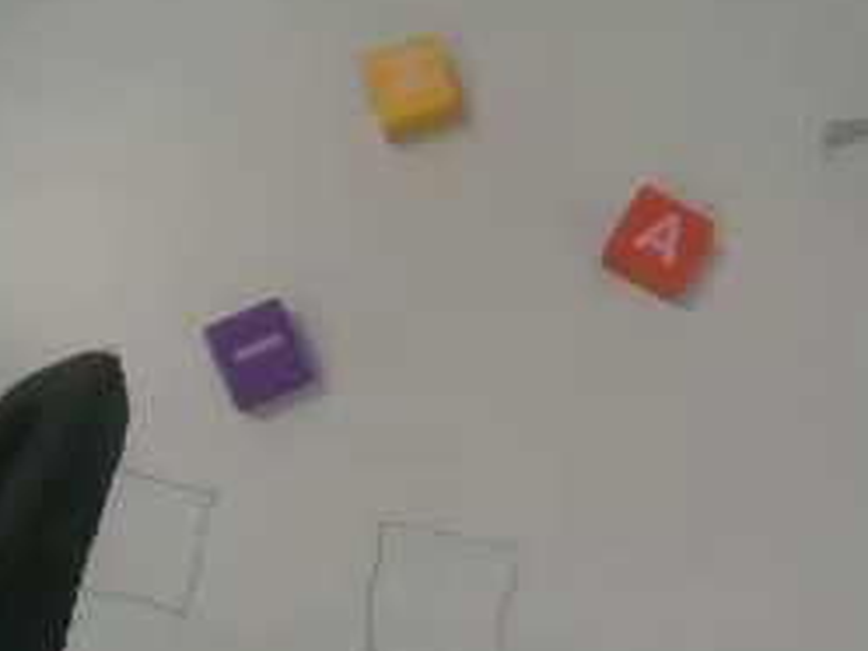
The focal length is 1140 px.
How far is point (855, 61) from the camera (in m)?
0.435
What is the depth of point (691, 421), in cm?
40.7
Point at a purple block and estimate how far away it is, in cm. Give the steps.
Position in the image: (257, 344)
Edge pixels: (243, 311), (276, 396)
Apparent size = sqrt((276 - 243)^2 + (396 - 311)^2) = 91 px
Actual size: about 3.2 cm
Depth = focal length * actual size / apparent size = 1140 * 3.2 / 91 = 40.1 cm
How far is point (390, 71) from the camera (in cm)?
41.9
